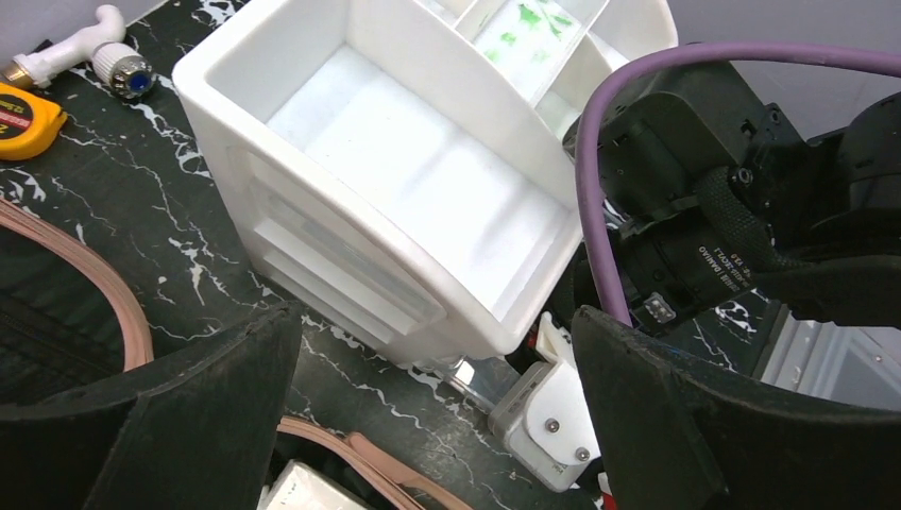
Query: Tell me whether the white pipe fitting @ (x=101, y=48) is left or right of the end effector. Tell me briefly.
Result: From what I can see, left.
Query: In the approach direction, what's the distance between the fingertips and the white pipe fitting @ (x=101, y=48)? No need to be exact. Tell me briefly.
Result: Still 30 cm.
